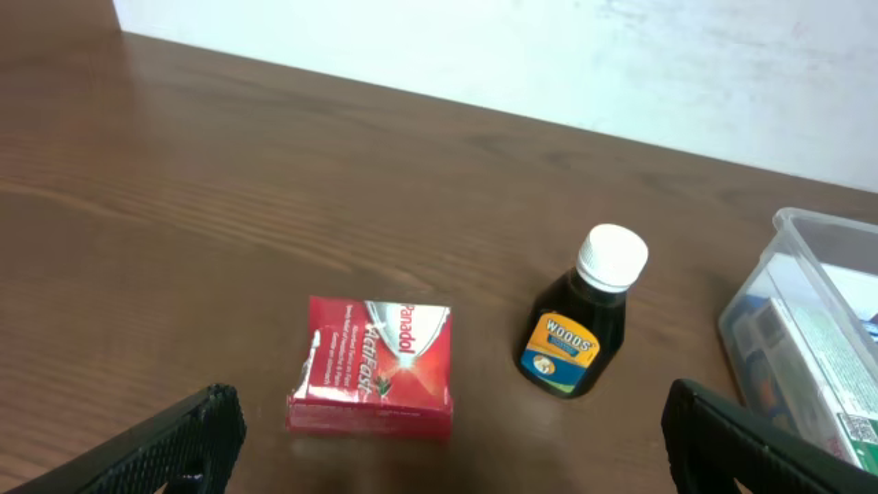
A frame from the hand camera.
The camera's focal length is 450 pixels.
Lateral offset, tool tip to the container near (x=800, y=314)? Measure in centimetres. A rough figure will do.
22 cm to the right
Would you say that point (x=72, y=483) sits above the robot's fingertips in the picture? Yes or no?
no
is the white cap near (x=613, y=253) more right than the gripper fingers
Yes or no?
yes
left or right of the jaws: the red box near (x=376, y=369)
left
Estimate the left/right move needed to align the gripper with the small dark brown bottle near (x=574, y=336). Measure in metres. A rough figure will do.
0.07 m to the right
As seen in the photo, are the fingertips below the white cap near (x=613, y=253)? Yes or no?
yes
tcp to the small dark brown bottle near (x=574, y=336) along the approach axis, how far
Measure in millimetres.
roughly 126 mm
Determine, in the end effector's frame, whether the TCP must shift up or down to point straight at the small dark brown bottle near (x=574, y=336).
down
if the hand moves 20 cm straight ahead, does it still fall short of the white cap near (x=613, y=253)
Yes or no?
no
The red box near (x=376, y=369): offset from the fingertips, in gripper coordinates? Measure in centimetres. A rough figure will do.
3 cm to the left, 9 cm down, 11 cm forward
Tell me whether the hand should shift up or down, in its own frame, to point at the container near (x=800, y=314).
down
